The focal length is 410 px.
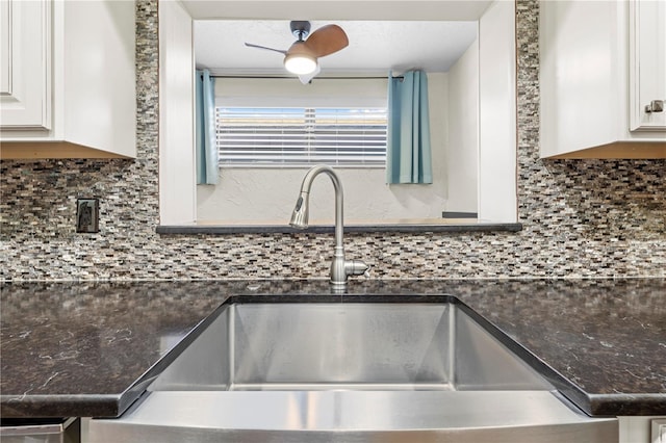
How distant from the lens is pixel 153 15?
1.24 m

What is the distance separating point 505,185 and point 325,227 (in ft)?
1.93

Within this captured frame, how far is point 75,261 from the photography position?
1.23 metres

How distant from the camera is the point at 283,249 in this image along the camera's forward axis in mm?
1249

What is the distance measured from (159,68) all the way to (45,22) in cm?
38

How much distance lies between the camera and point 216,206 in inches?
153

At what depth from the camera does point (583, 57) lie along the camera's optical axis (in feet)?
3.35

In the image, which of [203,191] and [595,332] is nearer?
[595,332]

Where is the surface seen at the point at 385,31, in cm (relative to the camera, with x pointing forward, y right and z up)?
(295, 38, 138)

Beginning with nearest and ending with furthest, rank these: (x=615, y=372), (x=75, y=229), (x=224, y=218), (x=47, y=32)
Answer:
(x=615, y=372)
(x=47, y=32)
(x=75, y=229)
(x=224, y=218)

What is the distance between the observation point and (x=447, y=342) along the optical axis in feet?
3.35

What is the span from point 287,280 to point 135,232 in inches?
19.0

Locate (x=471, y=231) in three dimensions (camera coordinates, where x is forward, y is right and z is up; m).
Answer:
(1.25, 0.43, -0.03)

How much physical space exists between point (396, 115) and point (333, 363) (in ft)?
10.6

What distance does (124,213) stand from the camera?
4.04 feet

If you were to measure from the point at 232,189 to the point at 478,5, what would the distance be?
2964 mm

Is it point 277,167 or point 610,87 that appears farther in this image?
point 277,167

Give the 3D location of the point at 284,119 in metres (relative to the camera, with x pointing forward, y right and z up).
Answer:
(3.91, -0.47, 0.99)

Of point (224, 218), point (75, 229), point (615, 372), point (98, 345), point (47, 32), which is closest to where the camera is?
point (615, 372)

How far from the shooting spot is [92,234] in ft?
4.04

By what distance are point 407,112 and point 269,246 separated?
115 inches

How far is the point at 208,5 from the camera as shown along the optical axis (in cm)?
132

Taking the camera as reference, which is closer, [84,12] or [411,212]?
[84,12]
